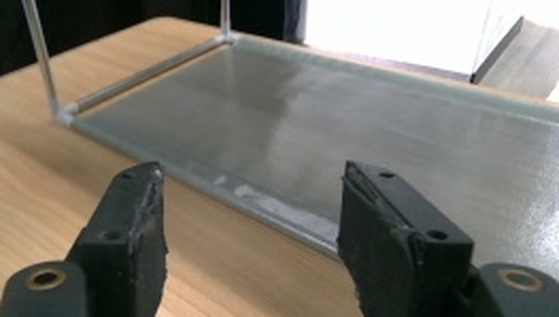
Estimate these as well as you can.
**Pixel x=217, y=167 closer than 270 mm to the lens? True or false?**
False.

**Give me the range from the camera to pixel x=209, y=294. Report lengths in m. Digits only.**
0.271

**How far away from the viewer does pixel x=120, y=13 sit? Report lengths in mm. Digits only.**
1582

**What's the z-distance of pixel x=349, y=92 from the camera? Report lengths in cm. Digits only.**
47.8

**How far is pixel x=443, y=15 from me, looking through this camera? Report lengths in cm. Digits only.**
179.6

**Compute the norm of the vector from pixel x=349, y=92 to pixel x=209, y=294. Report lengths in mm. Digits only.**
277

